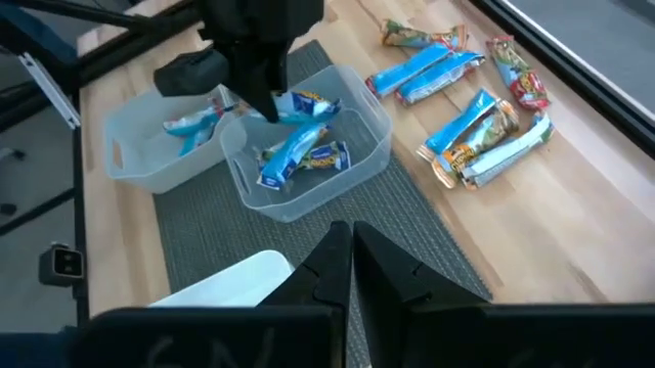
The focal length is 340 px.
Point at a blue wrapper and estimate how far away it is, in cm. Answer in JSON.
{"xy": [444, 73], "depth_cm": 45.8}
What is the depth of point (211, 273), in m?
0.45
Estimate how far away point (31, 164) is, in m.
2.00
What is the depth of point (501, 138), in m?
0.41
